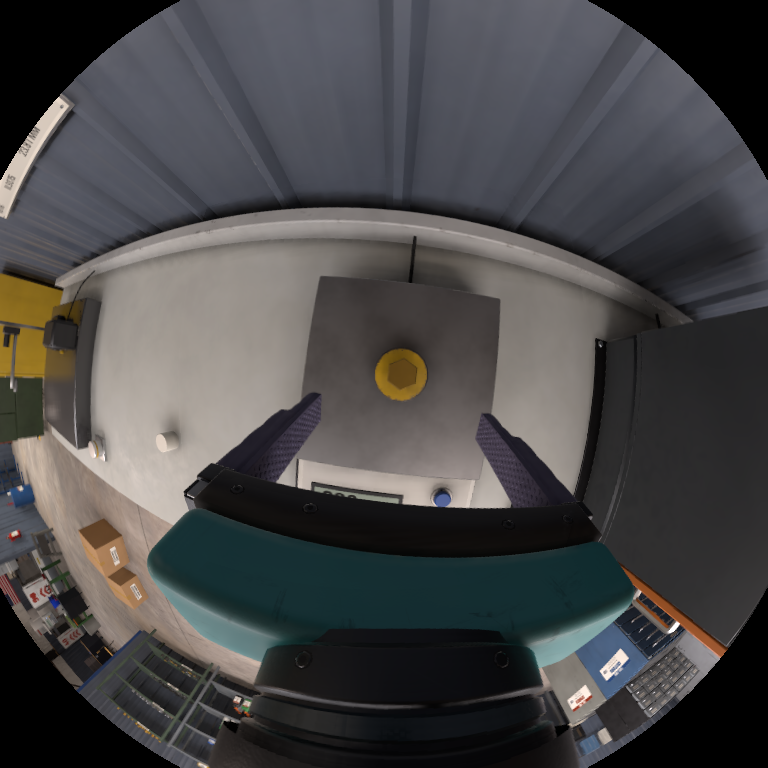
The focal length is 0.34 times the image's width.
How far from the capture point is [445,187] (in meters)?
0.357

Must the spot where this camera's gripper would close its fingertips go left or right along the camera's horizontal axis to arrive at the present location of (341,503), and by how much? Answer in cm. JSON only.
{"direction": "left", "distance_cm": 2.6}

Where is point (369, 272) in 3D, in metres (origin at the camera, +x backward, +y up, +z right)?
(-0.420, 0.191, -0.025)

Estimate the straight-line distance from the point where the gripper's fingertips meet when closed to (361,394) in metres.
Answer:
0.127

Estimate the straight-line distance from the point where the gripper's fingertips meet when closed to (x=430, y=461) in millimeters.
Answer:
145

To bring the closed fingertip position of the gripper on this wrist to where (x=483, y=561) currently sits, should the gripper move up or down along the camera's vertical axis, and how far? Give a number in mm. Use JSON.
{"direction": "down", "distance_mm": 17}

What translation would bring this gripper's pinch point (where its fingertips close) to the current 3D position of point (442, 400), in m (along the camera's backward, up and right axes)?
(-0.117, 0.006, 0.060)

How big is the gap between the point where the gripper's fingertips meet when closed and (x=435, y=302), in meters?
0.185

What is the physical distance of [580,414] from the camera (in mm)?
410

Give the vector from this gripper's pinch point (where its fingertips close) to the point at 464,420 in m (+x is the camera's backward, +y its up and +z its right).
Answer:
(-0.116, -0.020, 0.090)

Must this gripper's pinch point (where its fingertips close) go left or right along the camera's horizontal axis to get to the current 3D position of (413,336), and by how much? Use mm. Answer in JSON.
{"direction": "right", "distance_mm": 24}

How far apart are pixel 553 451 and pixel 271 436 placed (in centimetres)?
48.5

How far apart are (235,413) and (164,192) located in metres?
0.526

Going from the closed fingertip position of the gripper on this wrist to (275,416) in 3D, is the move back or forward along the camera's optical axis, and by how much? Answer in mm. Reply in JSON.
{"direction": "back", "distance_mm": 58}

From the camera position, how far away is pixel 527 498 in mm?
110

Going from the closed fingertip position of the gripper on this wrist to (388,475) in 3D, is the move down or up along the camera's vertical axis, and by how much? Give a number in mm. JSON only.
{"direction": "down", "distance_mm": 99}

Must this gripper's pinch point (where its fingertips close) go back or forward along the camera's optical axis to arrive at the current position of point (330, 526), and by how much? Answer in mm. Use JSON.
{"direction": "back", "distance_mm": 145}

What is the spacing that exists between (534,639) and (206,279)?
0.628m

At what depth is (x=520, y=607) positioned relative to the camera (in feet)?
0.118

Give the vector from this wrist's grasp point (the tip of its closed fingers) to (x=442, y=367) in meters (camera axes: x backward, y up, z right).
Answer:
(-0.117, 0.047, 0.060)
